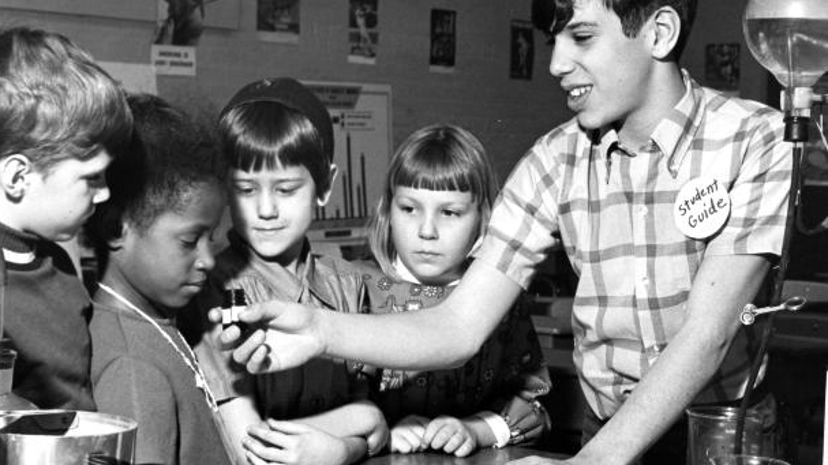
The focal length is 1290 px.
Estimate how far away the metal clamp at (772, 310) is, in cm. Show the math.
Opposite edges: (739, 317), (804, 299)
True size ~ 8.9 cm
Size in the image = sqrt((804 - 739)**2 + (317 - 299)**2) = 67 px
Distance = focal length * true size / size in the image = 1290 * 8.9 / 67 = 171.4 cm
